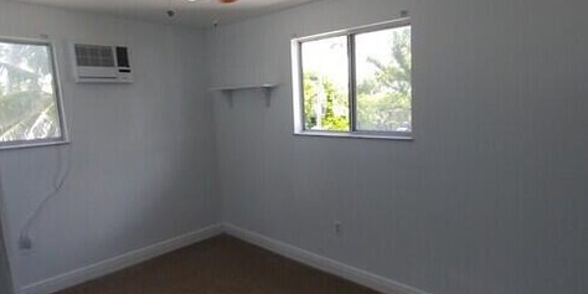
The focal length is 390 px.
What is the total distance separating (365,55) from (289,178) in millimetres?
1331

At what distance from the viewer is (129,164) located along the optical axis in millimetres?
3834

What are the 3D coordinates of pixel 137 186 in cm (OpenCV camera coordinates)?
(-152, 39, 390)

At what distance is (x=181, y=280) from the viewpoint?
3.40m

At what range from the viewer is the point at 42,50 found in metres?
3.33

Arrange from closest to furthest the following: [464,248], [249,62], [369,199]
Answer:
[464,248] < [369,199] < [249,62]

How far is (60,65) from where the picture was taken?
3366mm

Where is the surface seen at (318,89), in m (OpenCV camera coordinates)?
(0.22, -0.51, 3.46)

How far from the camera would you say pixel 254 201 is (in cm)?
406

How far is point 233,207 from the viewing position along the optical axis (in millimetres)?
4354

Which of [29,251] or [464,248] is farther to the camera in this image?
[29,251]

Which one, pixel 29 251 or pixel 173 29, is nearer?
pixel 29 251

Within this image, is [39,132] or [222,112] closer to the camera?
[39,132]

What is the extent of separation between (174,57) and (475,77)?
294 centimetres

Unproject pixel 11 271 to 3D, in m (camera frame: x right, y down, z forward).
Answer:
(-0.27, 0.12, 0.39)

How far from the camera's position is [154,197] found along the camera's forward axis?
158 inches

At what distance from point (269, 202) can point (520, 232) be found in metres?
2.31

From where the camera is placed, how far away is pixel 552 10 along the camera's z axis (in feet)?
6.53

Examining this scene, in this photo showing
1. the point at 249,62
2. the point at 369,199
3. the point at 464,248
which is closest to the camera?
the point at 464,248

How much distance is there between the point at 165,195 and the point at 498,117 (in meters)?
3.23

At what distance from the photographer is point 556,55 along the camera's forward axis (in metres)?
1.99

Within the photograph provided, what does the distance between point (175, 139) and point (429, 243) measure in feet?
8.99

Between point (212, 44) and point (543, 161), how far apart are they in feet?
11.0
